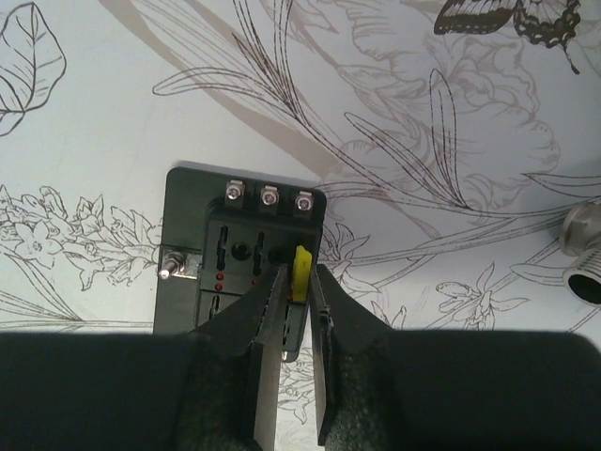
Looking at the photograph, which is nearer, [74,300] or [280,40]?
[280,40]

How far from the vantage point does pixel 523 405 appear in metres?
0.03

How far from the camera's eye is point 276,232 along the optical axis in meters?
0.15

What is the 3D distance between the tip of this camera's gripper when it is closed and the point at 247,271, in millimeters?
18

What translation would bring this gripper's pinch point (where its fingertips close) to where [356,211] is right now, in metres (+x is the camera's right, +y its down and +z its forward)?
(0.030, -0.025, 0.021)

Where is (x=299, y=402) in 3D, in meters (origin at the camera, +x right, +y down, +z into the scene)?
(-0.002, 0.091, 0.191)

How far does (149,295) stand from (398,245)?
4.77 inches

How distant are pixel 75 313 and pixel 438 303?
0.581 feet

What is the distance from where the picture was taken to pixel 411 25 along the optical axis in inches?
6.03

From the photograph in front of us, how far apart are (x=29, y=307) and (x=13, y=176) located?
6.3cm

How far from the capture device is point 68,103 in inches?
6.16

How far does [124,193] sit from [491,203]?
16.8cm

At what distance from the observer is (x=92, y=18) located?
14.9 centimetres

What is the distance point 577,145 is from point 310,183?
123 mm

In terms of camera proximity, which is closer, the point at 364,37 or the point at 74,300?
the point at 364,37

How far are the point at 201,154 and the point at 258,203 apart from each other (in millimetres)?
34

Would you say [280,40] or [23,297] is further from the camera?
[23,297]

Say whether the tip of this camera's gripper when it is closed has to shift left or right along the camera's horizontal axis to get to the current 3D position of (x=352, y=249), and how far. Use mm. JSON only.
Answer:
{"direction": "right", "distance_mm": 29}

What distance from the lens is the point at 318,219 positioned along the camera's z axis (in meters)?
0.16

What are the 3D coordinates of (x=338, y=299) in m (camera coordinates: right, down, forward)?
(0.010, 0.020, 0.103)

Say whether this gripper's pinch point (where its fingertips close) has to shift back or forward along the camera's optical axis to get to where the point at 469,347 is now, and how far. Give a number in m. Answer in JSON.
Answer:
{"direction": "back", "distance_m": 0.114}

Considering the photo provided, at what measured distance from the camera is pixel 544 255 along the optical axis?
0.18 meters

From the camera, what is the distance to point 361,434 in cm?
5.1

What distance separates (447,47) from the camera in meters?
0.15

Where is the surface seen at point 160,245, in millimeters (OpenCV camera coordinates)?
(-66, 8, 169)
